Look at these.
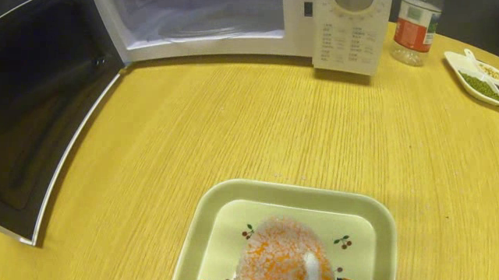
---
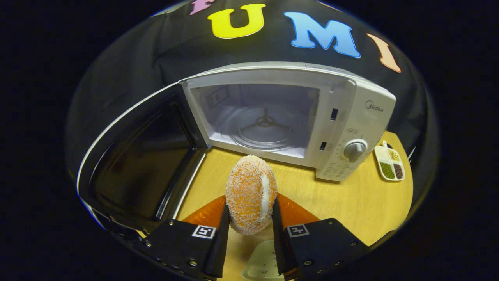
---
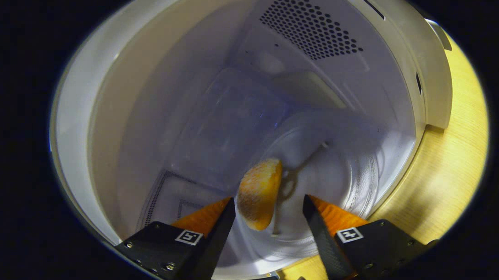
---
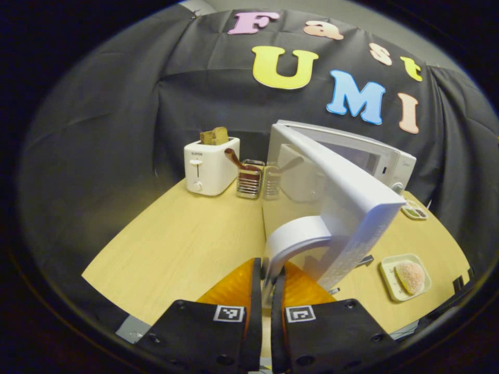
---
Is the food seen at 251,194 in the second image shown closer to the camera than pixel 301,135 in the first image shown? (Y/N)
Y
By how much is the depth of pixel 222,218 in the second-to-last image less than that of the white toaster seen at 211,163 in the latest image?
37.7 centimetres
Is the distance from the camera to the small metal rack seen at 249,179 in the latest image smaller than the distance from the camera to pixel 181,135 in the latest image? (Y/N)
Y
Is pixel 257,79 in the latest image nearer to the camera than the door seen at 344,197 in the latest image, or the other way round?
the door seen at 344,197 in the latest image
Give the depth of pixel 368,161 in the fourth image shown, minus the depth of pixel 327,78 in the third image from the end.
28.2 centimetres
